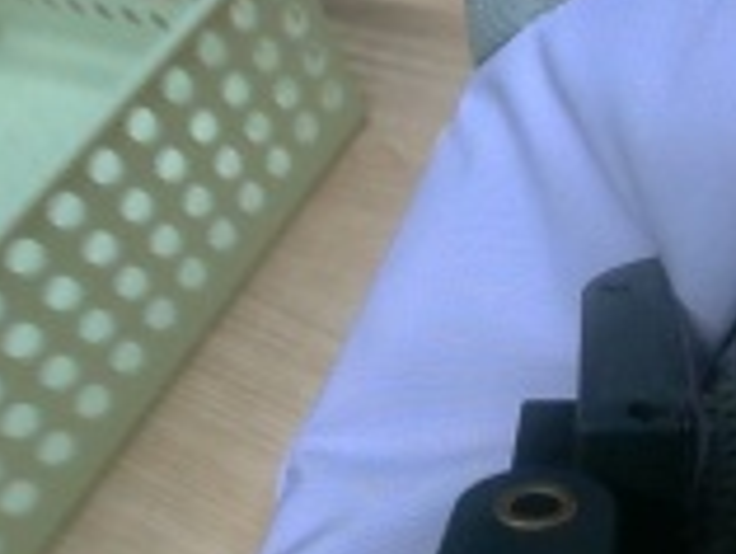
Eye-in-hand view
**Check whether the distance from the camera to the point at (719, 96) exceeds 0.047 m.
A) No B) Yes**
B

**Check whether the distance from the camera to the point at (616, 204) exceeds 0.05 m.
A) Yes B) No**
A

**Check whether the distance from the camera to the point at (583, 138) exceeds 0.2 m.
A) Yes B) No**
B

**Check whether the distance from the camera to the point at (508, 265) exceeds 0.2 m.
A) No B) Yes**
A

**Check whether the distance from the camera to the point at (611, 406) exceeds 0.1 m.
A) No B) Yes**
A

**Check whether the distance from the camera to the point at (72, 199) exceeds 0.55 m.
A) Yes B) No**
B

